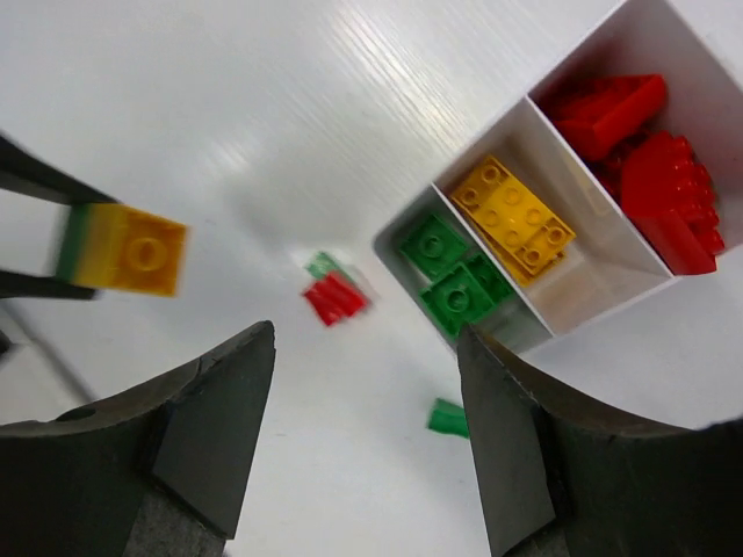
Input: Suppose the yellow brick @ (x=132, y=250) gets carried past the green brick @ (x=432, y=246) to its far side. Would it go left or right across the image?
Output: right
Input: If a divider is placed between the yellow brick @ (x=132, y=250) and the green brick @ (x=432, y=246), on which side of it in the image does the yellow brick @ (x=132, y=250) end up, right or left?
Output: left
